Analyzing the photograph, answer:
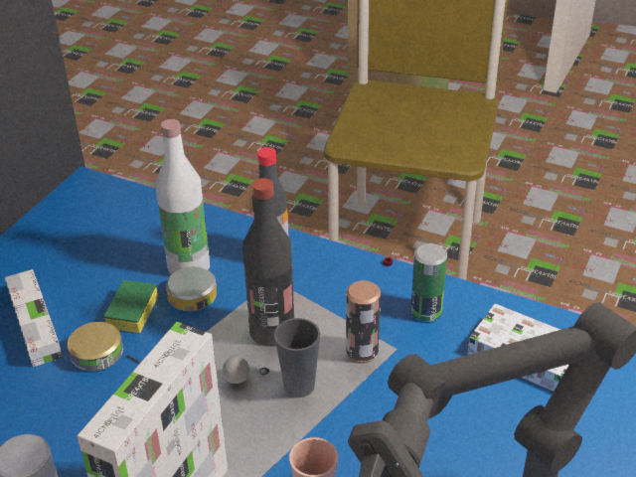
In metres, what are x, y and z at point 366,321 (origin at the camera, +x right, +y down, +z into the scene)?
(0.074, 0.128, 1.518)

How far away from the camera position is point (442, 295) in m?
1.63

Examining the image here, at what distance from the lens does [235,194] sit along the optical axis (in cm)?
330.1

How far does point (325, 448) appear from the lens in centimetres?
134.9

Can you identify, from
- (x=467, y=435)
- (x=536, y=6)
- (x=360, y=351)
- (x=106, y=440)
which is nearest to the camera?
(x=106, y=440)

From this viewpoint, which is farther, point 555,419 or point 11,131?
point 11,131

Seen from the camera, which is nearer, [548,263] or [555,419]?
[555,419]

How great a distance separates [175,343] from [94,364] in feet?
1.25

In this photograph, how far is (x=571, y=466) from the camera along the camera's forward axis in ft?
4.65

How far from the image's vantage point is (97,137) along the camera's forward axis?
3582 mm

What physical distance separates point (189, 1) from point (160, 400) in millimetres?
3523

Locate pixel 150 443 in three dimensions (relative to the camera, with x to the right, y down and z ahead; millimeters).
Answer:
(-200, 245, 1176)

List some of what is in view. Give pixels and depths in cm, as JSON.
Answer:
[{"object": "box", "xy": [162, 415], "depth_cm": 118.4}]

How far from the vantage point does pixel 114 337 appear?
1586 mm

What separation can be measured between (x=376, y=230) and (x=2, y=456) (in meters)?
1.96

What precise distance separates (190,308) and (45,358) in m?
0.25

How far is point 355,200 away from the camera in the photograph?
10.710 ft

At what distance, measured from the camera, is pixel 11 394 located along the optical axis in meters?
1.54
